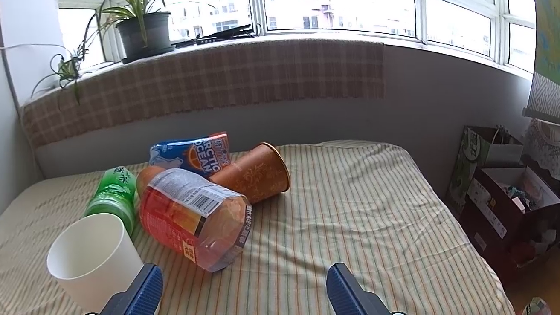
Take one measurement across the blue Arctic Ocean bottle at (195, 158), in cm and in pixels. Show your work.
True size ≈ 11.8 cm
Endpoints: (151, 165), (229, 153)
Apparent size = sqrt((229 - 151)^2 + (165 - 153)^2) = 79 px
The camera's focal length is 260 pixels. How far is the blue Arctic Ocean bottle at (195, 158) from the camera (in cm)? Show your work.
Distance = focal length * true size / apparent size = 260 * 11.8 / 79 = 38.8 cm
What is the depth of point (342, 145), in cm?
43.6
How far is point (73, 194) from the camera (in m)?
0.430
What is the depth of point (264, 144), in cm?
33.2
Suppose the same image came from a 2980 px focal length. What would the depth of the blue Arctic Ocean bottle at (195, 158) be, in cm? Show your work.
Distance = focal length * true size / apparent size = 2980 * 11.8 / 79 = 445.1 cm
